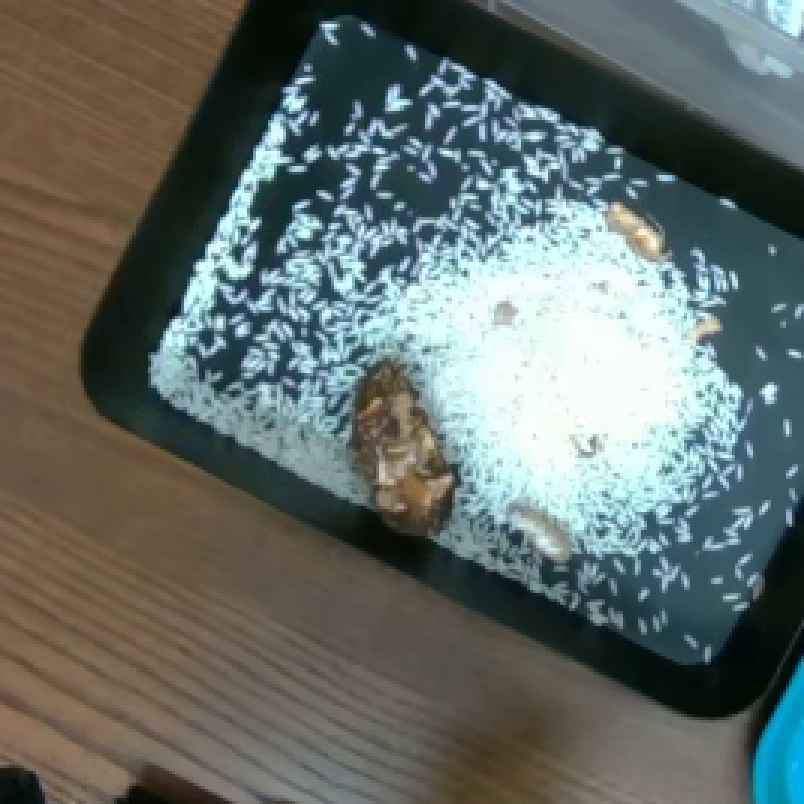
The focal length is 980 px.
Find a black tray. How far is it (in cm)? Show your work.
Location: (161, 326)
Opposite edges: (405, 571), (643, 95)
Size in the image = √((643 − 405)² + (571 − 95)²) = 532 px
True size ≈ 19.6 cm
Distance from the camera = focal length × true size ÷ size in the image = 980 × 19.6 ÷ 532 = 36.1 cm
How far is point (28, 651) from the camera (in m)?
0.387
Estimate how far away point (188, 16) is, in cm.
37.7
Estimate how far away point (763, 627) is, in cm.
37.0
